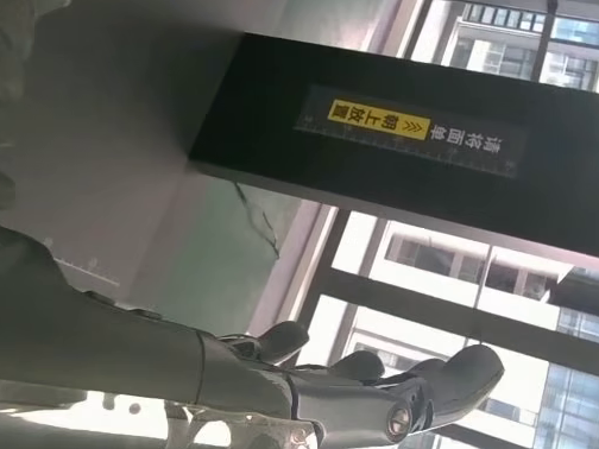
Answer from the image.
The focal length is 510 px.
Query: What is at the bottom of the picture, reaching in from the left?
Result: It is a dark robotic hand with jointed fingers.
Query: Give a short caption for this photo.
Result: Robot hand beside a labelled black panel near windows
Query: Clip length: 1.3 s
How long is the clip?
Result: The clip is 1.3 s long.
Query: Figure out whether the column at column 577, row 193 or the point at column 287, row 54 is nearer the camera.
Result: The column at column 577, row 193.
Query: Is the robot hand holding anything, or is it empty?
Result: The hand looks empty, with its fingers stretched out.
